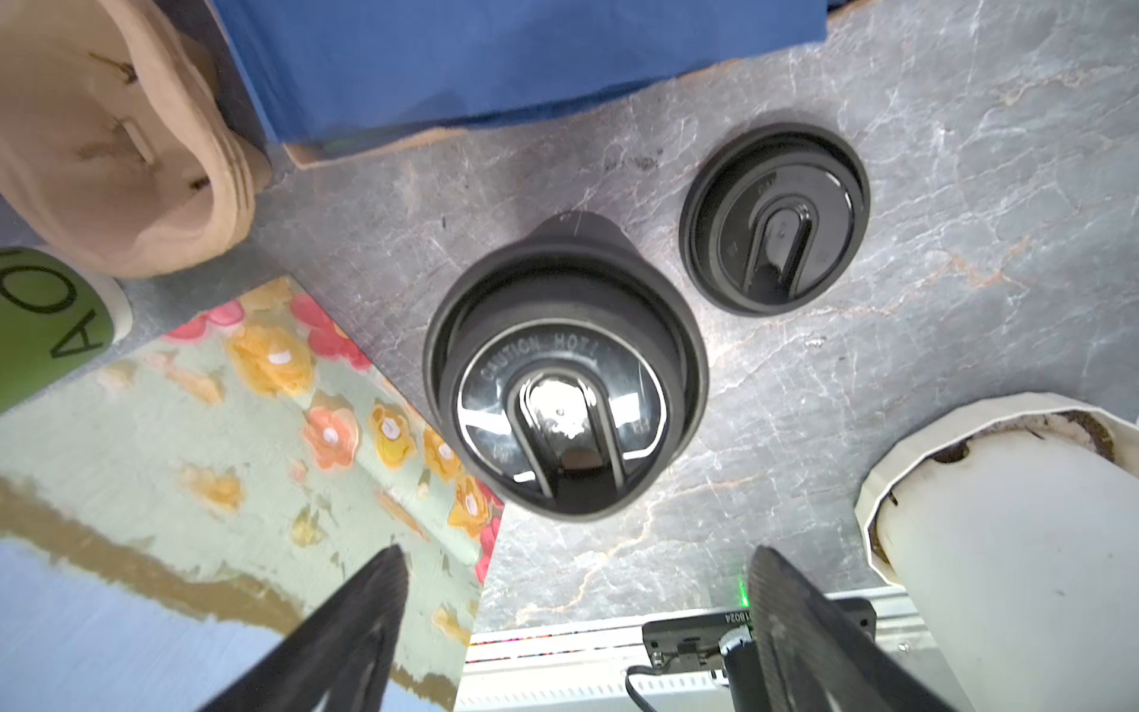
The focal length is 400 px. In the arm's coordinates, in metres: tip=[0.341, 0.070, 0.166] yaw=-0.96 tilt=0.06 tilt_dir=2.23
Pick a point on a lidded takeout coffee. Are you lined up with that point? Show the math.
Lidded takeout coffee: pixel (564, 394)
Going straight down, the gripper lands at: (577, 461)
Gap right in the image: about -0.004 m
Gap up in the image: about 0.024 m
Image right, in the arm's axes = (cos(yaw), sin(yaw)) = (cos(-0.96), sin(-0.96)) = (0.574, -0.819)
Image up, in the arm's axes = (-sin(yaw), cos(yaw)) = (0.819, 0.574)
Move = gap right * image right + gap up * image up = -0.004 * (0.574, -0.819) + 0.024 * (0.819, 0.574) = (0.017, 0.017) m
Goal = tip + move = (0.341, 0.070) + (0.017, 0.017) = (0.358, 0.087) m
Length of the move = sqrt(0.017^2 + 0.017^2) = 0.024 m
Lined up (within 0.02 m)? 0.024 >= 0.02, so no
